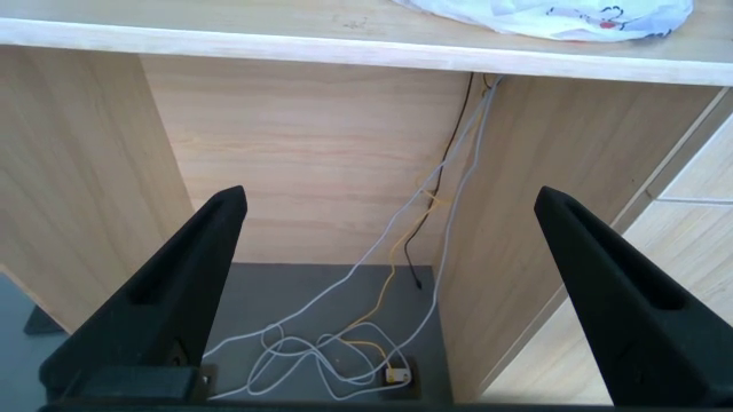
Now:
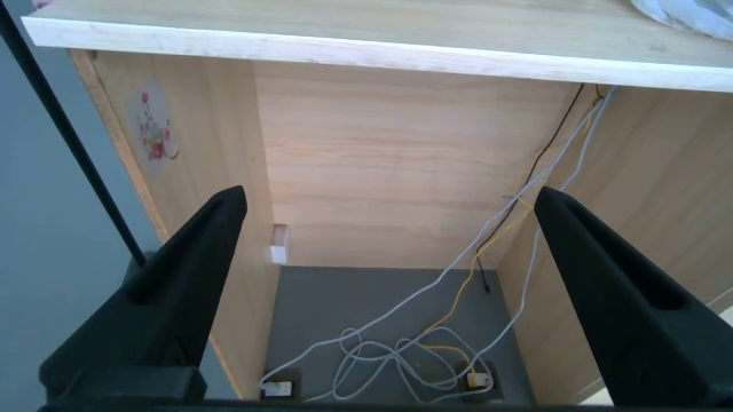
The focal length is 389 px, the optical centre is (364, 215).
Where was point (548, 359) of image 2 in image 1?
[461, 355]
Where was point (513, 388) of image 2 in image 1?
[431, 382]
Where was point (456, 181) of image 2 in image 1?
[370, 176]
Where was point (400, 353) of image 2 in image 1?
[320, 348]
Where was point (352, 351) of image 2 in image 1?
[271, 347]
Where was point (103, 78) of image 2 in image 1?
out of view
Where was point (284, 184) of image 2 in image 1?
[199, 179]
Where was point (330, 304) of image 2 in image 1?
[258, 299]
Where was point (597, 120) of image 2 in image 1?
[490, 113]
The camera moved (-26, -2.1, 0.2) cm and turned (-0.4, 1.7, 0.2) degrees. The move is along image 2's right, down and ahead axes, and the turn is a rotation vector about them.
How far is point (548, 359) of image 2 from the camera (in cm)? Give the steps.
Match in image 1: (461, 355)
Lens distortion: small
With the camera's turn undone = (461, 355) rotated by (0.4, -1.7, -0.2) degrees = (449, 351)
Disparity in x = 449 - 548 = -99 px
Pixels from centre = 449 - 364 = 85 px
Depth = (focal length × move right - pixels from centre × move ahead) / disparity = (389 × (-26) - 85 × 0.2) / (-99) = (-10114 - 17) / (-99) = -10131 / (-99) = 102.3 cm
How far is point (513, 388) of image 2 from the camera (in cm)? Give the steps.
Match in image 1: (431, 382)
Lens distortion: small
With the camera's turn undone = (431, 382) rotated by (0.4, -1.7, -0.2) degrees = (420, 378)
Disparity in x = 420 - 513 = -93 px
Pixels from centre = 420 - 364 = 56 px
Depth = (focal length × move right - pixels from centre × move ahead) / disparity = (389 × (-26) - 56 × 0.2) / (-93) = (-10114 - 11.2) / (-93) = -10125.2 / (-93) = 108.9 cm
